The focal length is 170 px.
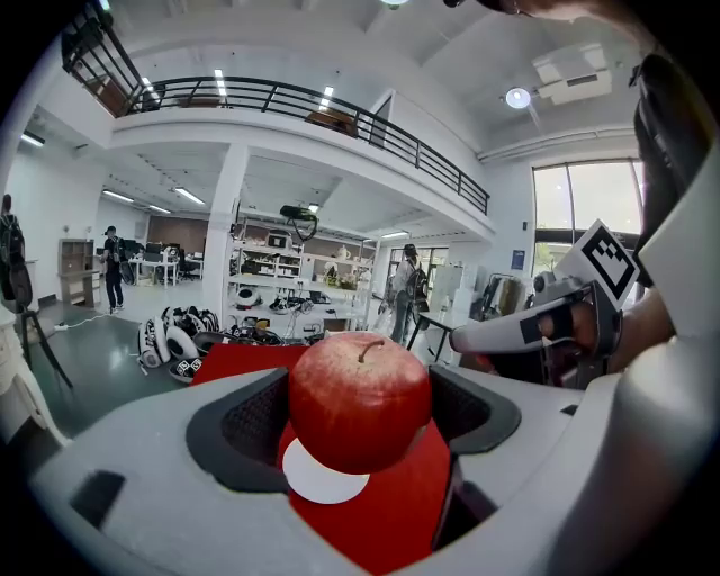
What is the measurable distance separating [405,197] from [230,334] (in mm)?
3085

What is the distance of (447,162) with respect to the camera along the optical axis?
2.908m

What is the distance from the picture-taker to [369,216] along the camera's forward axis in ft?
14.904

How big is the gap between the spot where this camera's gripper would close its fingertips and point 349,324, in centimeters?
298.3

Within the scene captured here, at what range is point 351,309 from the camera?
112.32 inches

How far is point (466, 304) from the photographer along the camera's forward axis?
378.6cm

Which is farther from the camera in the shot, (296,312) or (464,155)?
(464,155)

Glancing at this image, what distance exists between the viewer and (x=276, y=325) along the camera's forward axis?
279.9cm

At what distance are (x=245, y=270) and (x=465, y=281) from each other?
5.507 m

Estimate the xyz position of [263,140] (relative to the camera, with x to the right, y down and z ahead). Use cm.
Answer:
(-116.6, -176.4, 151.0)

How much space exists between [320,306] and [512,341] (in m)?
2.728

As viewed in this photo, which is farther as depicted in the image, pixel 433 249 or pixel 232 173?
pixel 433 249

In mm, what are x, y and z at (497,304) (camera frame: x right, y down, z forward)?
(2999, 406, 3118)

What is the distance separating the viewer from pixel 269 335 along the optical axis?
74.81 inches

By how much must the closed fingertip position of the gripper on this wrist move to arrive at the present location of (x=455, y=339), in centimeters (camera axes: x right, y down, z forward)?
(8.0, -0.4, 3.3)

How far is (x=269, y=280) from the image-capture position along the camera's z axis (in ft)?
6.763

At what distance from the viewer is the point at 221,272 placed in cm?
162.5

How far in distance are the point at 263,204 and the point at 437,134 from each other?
4.860 m

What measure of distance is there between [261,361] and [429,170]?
150.28 inches

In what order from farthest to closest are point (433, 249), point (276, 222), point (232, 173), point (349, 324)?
point (433, 249) > point (349, 324) > point (276, 222) > point (232, 173)

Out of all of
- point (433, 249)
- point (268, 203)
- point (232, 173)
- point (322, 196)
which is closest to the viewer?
point (232, 173)

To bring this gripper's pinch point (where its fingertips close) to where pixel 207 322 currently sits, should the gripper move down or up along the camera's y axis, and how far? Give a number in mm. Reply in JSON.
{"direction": "down", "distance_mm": 329}

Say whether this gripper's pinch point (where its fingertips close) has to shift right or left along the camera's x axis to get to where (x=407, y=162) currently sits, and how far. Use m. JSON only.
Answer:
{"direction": "right", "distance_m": 0.834}

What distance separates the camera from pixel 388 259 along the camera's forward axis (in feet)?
22.408

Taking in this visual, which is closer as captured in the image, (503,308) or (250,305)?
(250,305)

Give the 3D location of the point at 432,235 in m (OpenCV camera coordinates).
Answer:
(2.427, -1.692, 5.357)

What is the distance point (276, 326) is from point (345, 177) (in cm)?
268.6
